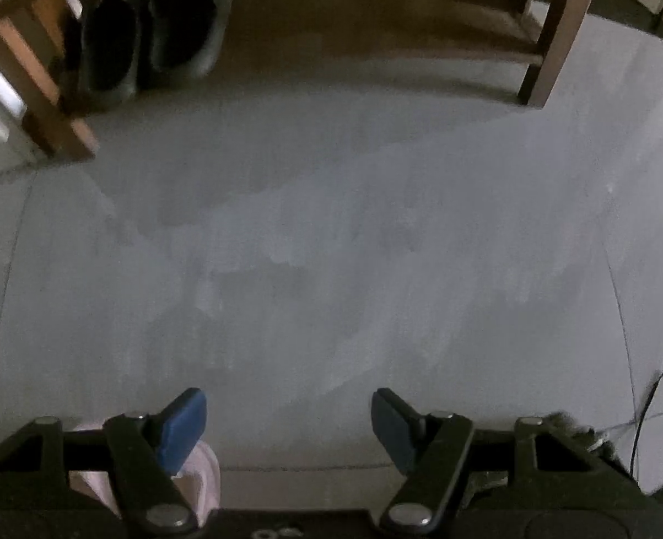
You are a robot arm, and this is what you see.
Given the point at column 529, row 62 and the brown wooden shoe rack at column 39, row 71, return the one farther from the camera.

point at column 529, row 62

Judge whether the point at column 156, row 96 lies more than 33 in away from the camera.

No

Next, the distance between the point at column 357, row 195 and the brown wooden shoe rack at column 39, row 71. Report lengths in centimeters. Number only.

41.6

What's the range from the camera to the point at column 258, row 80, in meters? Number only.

0.559

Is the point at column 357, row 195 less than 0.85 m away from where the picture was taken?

Yes

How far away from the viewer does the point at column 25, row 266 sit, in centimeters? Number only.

46.1

